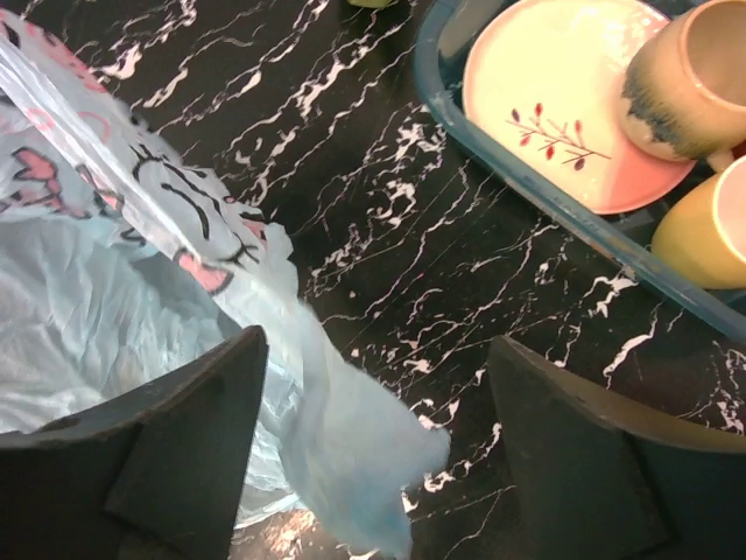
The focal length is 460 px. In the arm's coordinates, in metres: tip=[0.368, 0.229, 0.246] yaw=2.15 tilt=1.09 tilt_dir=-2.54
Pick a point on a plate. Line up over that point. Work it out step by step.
Plate: pixel (548, 64)
Spot straight below the gripper: (391, 370)
Offset right in the image ≈ 0.141 m
Offset up in the image ≈ 0.257 m
Image right, in the arm's axes = (cos(yaw), sin(yaw)) = (cos(2.15), sin(2.15)) = (-0.547, 0.837)
Image up, in the arm's axes = (-sin(yaw), cos(yaw)) = (-0.837, -0.547)
Move = offset right × image right + offset up × image up = 0.141 × (-0.547, 0.837) + 0.257 × (-0.837, -0.547) = (-0.292, -0.023) m
Target = tip + move = (0.368, 0.229) + (-0.292, -0.023) = (0.076, 0.206) m
Length of the move = √((-0.292)² + (-0.023)²) = 0.293 m
Lined up before moving (within 0.02 m)? 0.293 ≥ 0.02, so no
